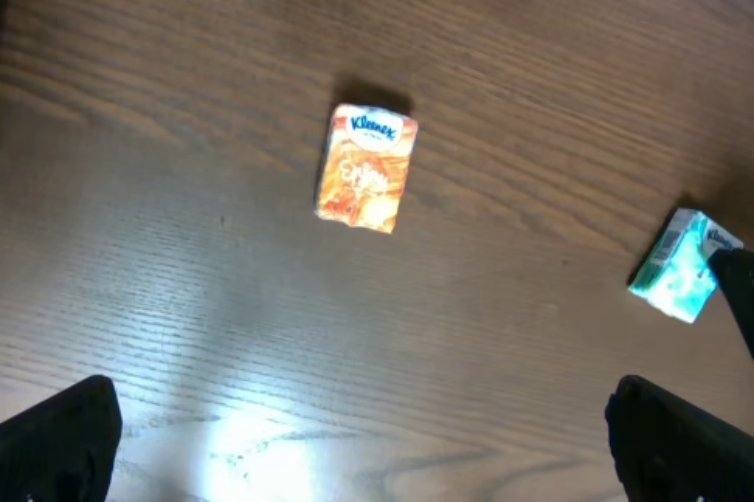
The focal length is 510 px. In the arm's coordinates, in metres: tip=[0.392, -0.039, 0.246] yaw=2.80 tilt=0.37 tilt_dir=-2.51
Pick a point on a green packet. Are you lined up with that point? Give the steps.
Green packet: at (674, 284)
Where the gripper would land: (279, 221)
Gap right in the picture: about 0.295 m
Gap up in the picture: about -0.051 m
Picture right, in the arm's axes = (cos(yaw), sin(yaw)) = (cos(2.80), sin(2.80)) = (-0.942, 0.335)
Picture up, in the arm's axes = (-sin(yaw), cos(yaw)) = (-0.335, -0.942)
Move = gap right * picture right + gap up * picture up = 0.295 * (-0.942, 0.335) + (-0.051) * (-0.335, -0.942) = (-0.261, 0.147) m
New position = tip + move = (0.392, -0.039) + (-0.261, 0.147) = (0.131, 0.108) m
Distance to move = sqrt((-0.261)^2 + 0.147^2) = 0.300 m
Lined up (within 0.02 m)? 0.300 >= 0.02, so no
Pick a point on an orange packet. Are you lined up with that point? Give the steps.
Orange packet: at (374, 134)
Where the gripper would land: (279, 221)
Gap right in the picture: about 0.057 m
Gap up in the picture: about 0.057 m
Picture right, in the arm's axes = (cos(yaw), sin(yaw)) = (cos(2.80), sin(2.80)) = (-0.942, 0.335)
Picture up, in the arm's axes = (-sin(yaw), cos(yaw)) = (-0.335, -0.942)
Move = gap right * picture right + gap up * picture up = 0.057 * (-0.942, 0.335) + 0.057 * (-0.335, -0.942) = (-0.073, -0.035) m
New position = tip + move = (0.392, -0.039) + (-0.073, -0.035) = (0.319, -0.074) m
Distance to move = sqrt((-0.073)^2 + (-0.035)^2) = 0.081 m
Lined up (within 0.02 m)? 0.081 >= 0.02, so no
